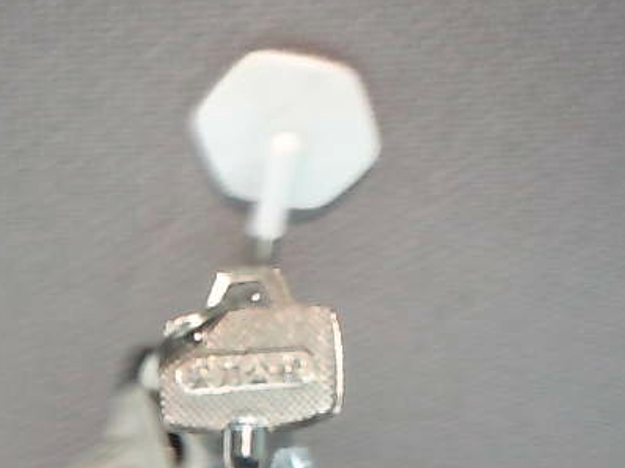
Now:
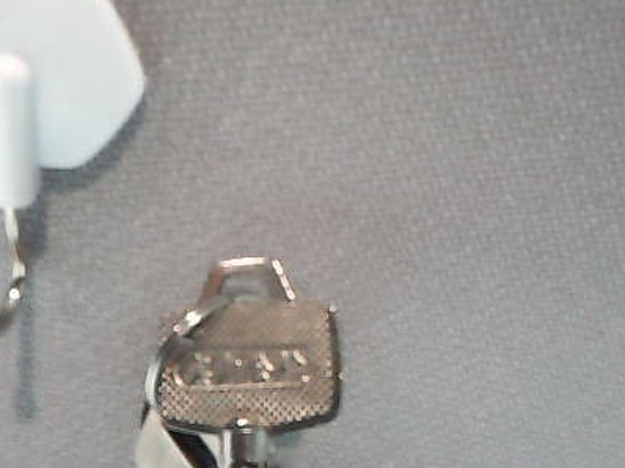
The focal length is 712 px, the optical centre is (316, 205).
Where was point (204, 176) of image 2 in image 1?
[410, 215]
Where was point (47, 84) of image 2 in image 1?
[310, 151]
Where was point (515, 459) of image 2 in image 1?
out of view
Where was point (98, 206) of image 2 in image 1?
[325, 234]
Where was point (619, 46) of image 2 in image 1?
out of view
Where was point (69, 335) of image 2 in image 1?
hidden
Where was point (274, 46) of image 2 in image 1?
[480, 124]
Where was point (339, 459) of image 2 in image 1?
[482, 431]
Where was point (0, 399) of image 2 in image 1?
hidden
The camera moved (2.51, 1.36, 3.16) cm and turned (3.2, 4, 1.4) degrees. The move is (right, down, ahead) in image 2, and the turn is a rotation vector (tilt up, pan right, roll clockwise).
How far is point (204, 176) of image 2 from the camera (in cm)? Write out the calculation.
Match in image 1: (410, 215)
Lens distortion: small
Corrected for the turn = (410, 215) rotated by (-3.2, -4, -1.4) degrees = (361, 253)
Parallax in x = 361 - 204 = 157 px
Pixels from centre = 361 - 316 = 45 px
Depth = (focal length · move right - pixels from centre · move ahead) / parallax = (712 · 2.51 - 45 · 3.16) / 157 = (1787.12 - 142.2) / 157 = 1644.92 / 157 = 10.5 cm
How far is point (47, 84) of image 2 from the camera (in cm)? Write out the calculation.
Match in image 1: (310, 151)
Lens distortion: small
Corrected for the turn = (310, 151) rotated by (-3.2, -4, -1.4) degrees = (259, 192)
Parallax in x = 259 - 47 = 212 px
Pixels from centre = 259 - 316 = -57 px
Depth = (focal length · move right - pixels from centre · move ahead) / parallax = (712 · 2.51 - (-57) · 3.16) / 212 = (1787.12 - (-180.12)) / 212 = 1967.24 / 212 = 9.3 cm
